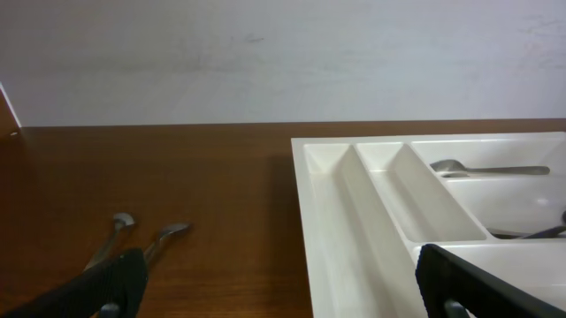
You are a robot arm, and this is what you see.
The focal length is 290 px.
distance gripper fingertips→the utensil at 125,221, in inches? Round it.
About 13 inches.
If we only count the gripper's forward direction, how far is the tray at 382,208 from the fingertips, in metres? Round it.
Looks like 0.18 metres.
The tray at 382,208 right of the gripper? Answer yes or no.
yes
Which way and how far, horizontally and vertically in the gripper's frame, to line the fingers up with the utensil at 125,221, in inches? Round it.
Move the gripper 8 inches to the left and 6 inches down.
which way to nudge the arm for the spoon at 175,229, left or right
My answer: left.
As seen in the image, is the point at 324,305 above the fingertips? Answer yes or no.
No.
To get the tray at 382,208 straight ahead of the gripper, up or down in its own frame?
For pointing at the tray at 382,208, the required vertical shift in the gripper frame is down.
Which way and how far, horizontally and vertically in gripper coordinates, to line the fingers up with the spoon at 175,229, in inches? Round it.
In gripper coordinates, pointing the fingers straight at the spoon at 175,229 calls for a shift of 5 inches to the left and 6 inches down.
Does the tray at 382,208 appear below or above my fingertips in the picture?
In the picture, the tray at 382,208 is above the fingertips.
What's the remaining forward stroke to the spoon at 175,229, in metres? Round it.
0.20 metres ahead.
